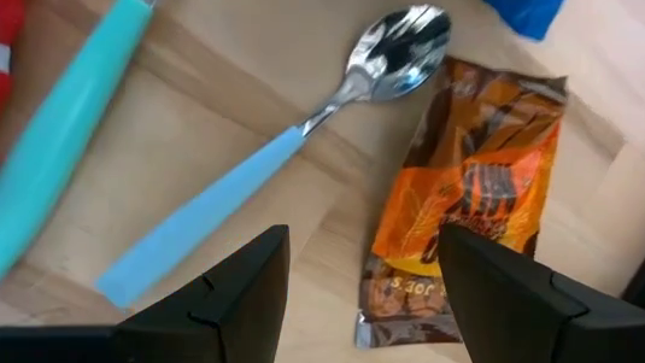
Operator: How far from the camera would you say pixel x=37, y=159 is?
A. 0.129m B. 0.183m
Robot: A.
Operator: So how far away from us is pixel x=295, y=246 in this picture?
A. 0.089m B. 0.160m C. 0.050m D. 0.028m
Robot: B.
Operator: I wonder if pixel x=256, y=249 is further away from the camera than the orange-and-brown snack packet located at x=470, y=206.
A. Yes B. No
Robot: B.
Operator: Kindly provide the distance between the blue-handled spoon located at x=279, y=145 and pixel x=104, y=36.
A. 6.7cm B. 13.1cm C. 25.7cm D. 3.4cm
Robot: A.
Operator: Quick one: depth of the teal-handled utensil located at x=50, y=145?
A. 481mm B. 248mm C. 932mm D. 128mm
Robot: D.
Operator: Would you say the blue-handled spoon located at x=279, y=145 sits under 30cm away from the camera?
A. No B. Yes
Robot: B.
